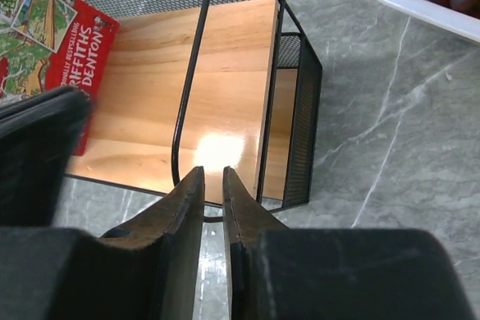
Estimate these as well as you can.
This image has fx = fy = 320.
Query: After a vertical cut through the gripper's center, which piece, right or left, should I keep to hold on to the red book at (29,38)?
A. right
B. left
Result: B. left
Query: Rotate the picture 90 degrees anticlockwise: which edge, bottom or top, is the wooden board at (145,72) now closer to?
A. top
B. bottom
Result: B. bottom
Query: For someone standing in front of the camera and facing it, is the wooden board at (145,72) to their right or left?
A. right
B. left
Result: A. right
